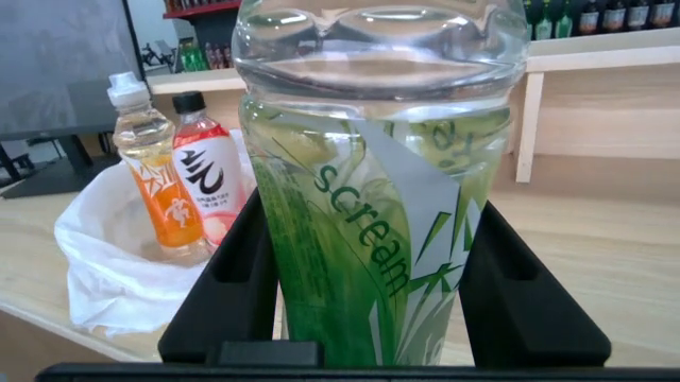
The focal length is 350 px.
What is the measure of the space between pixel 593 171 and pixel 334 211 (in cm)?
58.4

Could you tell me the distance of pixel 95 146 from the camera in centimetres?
90.7

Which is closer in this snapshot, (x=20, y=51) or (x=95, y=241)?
(x=95, y=241)

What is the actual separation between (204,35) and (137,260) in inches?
83.28

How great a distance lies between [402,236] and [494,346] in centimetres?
3.4

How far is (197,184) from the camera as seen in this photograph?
0.361 m

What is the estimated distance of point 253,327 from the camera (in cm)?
7.1

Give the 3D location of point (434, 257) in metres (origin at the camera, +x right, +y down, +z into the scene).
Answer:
(0.023, 0.016, 0.084)

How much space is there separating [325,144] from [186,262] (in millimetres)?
444

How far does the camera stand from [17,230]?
60.8 cm

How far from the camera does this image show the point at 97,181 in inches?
17.13

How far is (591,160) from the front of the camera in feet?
1.792

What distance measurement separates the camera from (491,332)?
0.269ft

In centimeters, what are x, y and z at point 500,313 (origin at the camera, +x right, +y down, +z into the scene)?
(3.6, 2.7, 7.7)

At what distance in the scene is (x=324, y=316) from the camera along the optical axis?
92 mm

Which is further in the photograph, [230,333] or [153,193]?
[153,193]

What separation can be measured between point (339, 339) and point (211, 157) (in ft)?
0.977

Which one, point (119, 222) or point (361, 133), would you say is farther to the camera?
point (119, 222)

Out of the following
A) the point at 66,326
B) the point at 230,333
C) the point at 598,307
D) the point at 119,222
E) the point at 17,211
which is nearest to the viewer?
the point at 230,333

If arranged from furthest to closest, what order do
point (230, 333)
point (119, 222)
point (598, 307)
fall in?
point (119, 222) → point (598, 307) → point (230, 333)

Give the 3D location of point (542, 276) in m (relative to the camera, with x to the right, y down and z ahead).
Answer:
(0.048, 0.020, 0.082)

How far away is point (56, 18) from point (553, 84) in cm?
92.3

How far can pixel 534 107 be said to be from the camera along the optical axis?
1.553 feet
